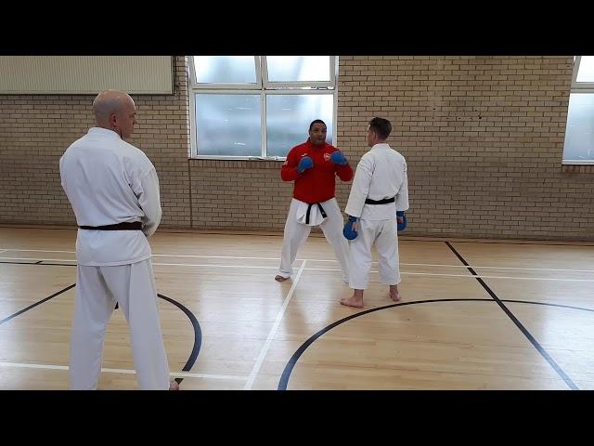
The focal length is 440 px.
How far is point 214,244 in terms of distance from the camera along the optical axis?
648 cm

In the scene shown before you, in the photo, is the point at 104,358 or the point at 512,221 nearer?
the point at 104,358

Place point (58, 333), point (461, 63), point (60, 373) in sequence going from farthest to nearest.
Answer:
point (461, 63) > point (58, 333) > point (60, 373)

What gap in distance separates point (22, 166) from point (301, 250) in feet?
17.7

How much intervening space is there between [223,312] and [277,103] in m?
4.68

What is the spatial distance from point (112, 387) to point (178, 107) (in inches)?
223

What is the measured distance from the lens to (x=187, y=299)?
413 centimetres

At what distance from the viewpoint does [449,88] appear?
6762 millimetres

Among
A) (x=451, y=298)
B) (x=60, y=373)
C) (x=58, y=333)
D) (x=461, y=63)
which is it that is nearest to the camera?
(x=60, y=373)

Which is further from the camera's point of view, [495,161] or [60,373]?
[495,161]

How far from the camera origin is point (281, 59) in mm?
7355

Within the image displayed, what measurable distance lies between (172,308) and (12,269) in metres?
2.42

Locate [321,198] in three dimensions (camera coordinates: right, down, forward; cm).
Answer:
(24, -24, 434)

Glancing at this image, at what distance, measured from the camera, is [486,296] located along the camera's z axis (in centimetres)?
422

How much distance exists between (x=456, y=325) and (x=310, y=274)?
1.84 metres

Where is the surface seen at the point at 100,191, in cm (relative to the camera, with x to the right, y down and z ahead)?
(-90, -14, 204)

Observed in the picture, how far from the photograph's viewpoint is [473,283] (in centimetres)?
464

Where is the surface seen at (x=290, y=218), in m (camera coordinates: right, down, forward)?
(-0.07, -0.04, 4.54)

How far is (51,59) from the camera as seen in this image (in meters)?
7.41

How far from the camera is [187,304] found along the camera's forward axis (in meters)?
4.01

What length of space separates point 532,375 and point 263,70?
6079mm

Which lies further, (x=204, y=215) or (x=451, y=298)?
(x=204, y=215)

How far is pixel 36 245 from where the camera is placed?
20.7 feet
